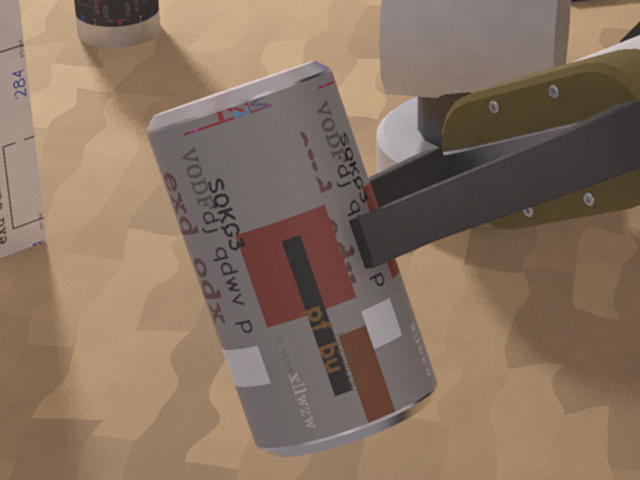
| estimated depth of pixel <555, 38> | 1023 mm |
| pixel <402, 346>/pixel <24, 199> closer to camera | pixel <402, 346> |
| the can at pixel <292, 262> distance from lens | 637 mm |
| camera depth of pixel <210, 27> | 1316 mm |
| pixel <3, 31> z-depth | 1001 mm |
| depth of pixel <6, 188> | 1040 mm |
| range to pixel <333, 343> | 640 mm |
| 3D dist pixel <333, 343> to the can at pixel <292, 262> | 30 mm |
